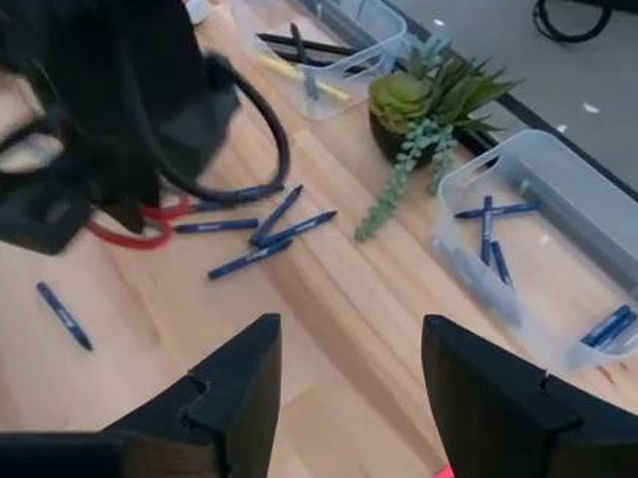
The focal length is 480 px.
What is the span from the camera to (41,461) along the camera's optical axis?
0.112 feet

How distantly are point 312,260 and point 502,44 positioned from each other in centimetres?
203.3

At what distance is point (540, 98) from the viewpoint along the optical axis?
192.7 centimetres

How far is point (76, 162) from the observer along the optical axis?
253mm

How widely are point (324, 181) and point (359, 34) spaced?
0.755 ft

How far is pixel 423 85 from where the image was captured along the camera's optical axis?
19.36 inches

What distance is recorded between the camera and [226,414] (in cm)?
6.2

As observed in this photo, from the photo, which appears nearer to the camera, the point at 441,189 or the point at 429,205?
the point at 441,189

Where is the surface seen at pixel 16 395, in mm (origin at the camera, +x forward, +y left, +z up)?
(385, 251, -130)

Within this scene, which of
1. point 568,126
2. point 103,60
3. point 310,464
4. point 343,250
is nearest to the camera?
point 103,60

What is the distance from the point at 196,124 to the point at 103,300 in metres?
0.27

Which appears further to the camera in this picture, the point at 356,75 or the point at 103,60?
the point at 356,75

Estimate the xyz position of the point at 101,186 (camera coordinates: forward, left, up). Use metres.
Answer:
(0.265, 0.122, 0.030)

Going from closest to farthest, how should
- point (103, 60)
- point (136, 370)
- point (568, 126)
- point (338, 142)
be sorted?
1. point (103, 60)
2. point (136, 370)
3. point (338, 142)
4. point (568, 126)

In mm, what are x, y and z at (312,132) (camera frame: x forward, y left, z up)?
(556, 8, 124)

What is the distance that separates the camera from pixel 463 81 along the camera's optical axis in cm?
46.2

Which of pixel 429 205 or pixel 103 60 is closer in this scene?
pixel 103 60

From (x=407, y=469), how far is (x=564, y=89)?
6.589 ft

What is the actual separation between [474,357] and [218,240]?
411 mm

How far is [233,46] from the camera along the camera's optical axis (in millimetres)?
634

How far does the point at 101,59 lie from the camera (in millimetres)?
177

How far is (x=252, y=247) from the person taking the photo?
470 mm

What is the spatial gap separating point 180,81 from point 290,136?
0.35 meters
